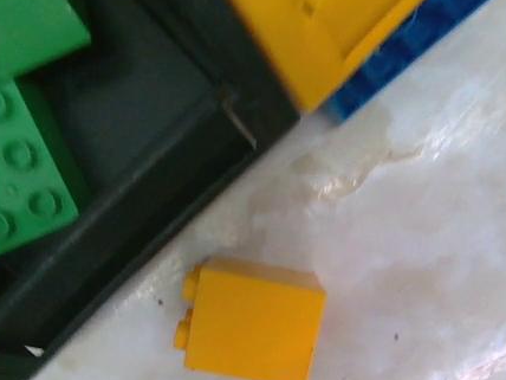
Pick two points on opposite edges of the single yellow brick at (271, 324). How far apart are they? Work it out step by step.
Actual span ≈ 4.0 cm
Endpoints: (188, 309), (318, 333)
Span in pixels = √((318 − 188)² + (333 − 309)²) = 132 px
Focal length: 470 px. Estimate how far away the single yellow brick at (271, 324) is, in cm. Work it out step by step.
Distance = focal length × actual span / span in pixels = 470 × 4.0 / 132 = 14.2 cm
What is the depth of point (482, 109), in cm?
16.4
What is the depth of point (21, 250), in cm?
16.3
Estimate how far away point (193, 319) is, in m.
0.140
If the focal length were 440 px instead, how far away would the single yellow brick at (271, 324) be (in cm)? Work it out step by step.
Distance = focal length × actual span / span in pixels = 440 × 4.0 / 132 = 13.3 cm
